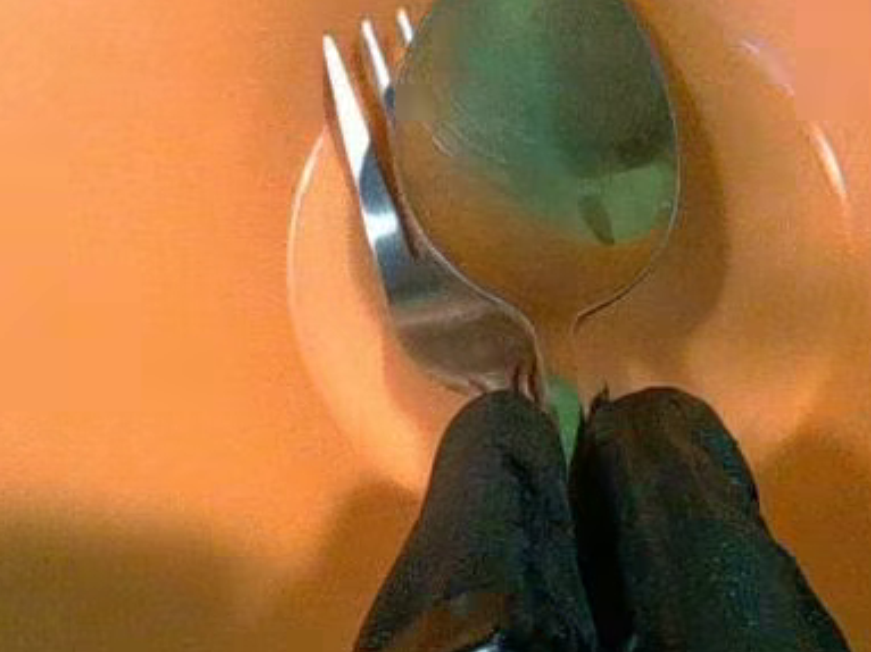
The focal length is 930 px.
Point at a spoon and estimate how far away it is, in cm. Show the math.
Pixel: (533, 141)
Opposite edges: (442, 253), (668, 100)
Apparent size = √((668 − 442)² + (253 − 100)²) = 273 px
Physical size ≈ 3.7 cm
Depth = focal length × physical size / apparent size = 930 × 3.7 / 273 = 12.6 cm
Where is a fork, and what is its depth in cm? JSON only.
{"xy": [455, 330], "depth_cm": 12.7}
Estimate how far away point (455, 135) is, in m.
0.12
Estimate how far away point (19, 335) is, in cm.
11.5
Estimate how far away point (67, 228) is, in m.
0.12
